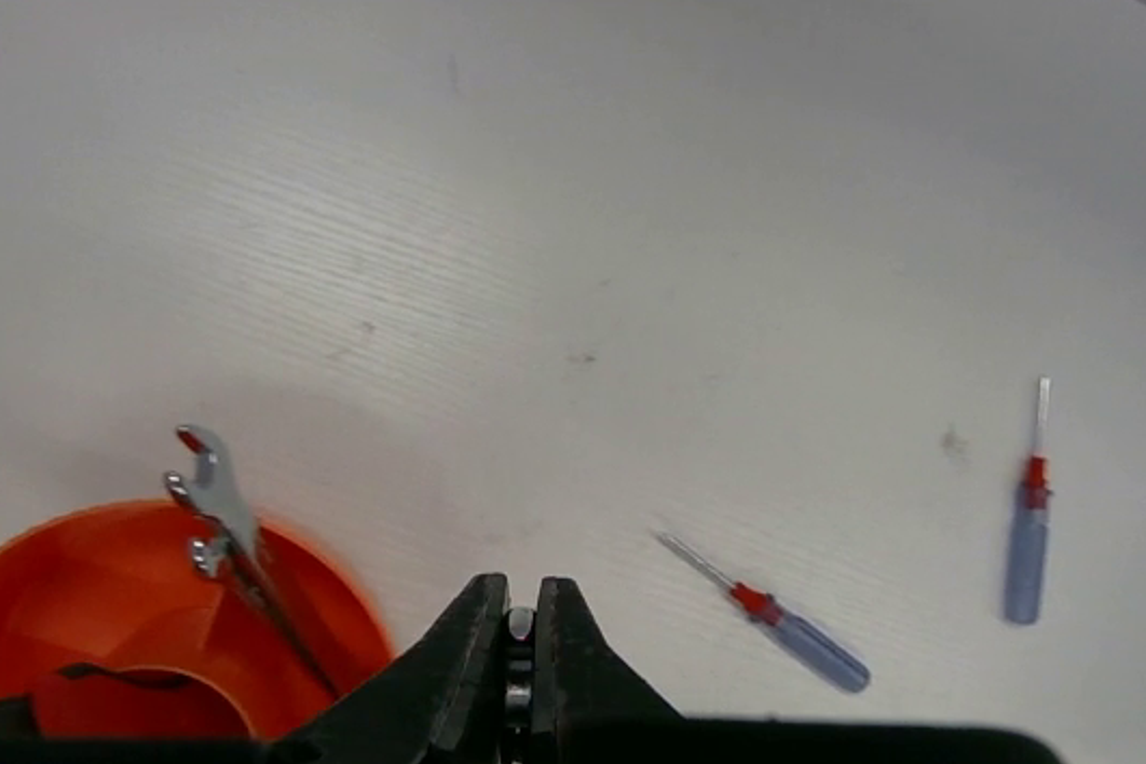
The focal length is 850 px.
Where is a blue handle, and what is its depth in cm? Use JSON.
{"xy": [1030, 523], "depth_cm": 42.1}
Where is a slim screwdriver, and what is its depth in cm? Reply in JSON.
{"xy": [790, 631], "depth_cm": 39.1}
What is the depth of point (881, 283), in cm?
40.6
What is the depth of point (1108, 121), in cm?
43.4
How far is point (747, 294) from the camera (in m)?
0.390
